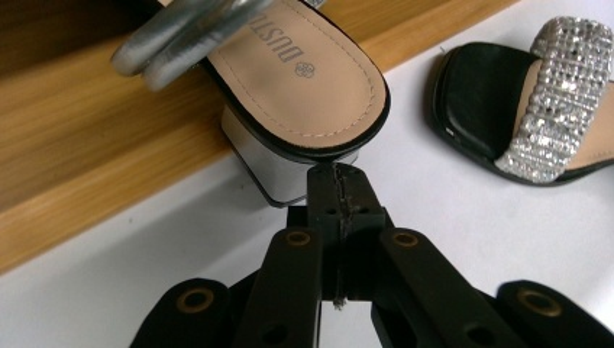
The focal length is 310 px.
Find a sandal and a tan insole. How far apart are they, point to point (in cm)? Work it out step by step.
Sandal: at (299, 80), depth ≈ 11.3 cm
Tan insole: at (595, 151), depth ≈ 18.2 cm
Difference across the image ≈ 17.4 cm
Depth difference = 18.2 - 11.3 = 6.9 cm
Total distance = √(difference across the image² + depth difference²) = √(17.4² + 6.9²) = 18.7 cm
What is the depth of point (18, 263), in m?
0.122
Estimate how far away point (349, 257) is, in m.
0.081
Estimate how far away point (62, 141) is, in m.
0.138
